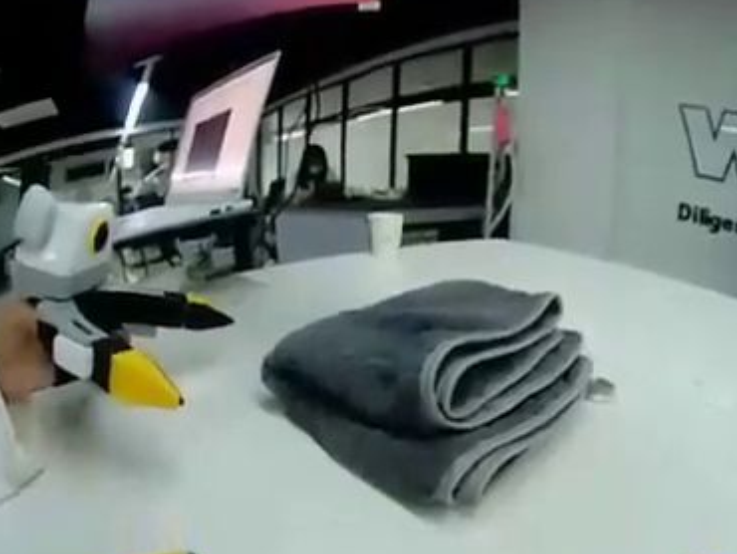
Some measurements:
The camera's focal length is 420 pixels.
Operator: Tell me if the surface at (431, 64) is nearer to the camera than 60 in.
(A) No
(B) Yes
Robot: A
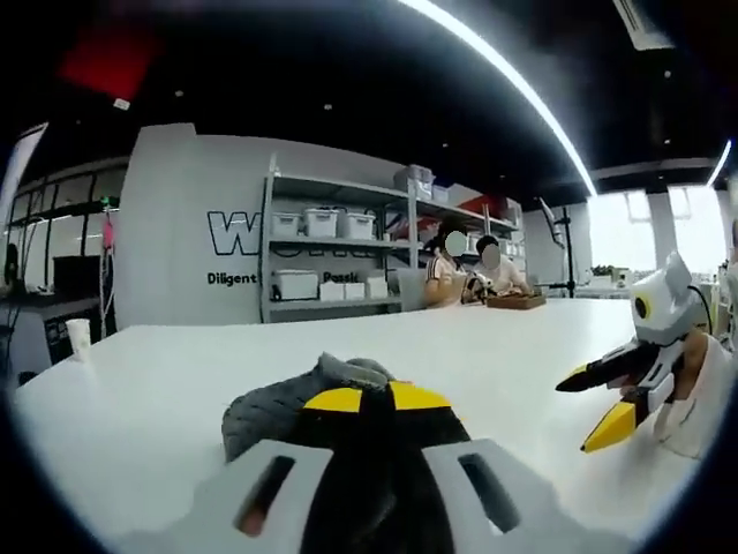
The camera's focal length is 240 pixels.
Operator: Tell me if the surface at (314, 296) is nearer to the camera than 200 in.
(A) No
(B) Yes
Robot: B
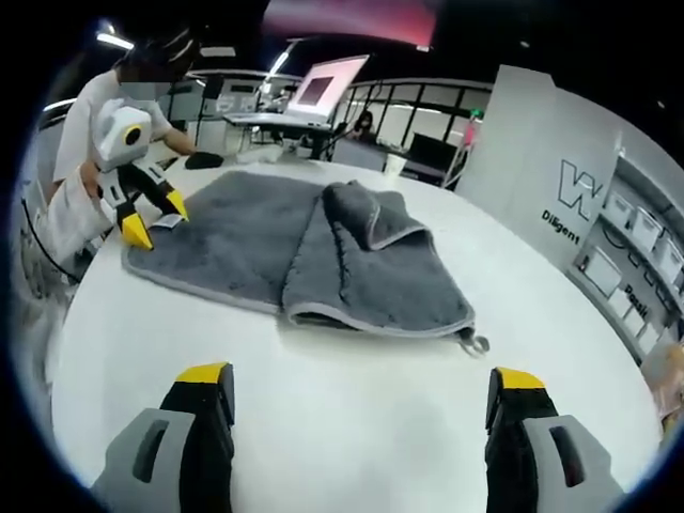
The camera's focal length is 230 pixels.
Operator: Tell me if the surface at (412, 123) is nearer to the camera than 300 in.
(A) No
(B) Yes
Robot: B
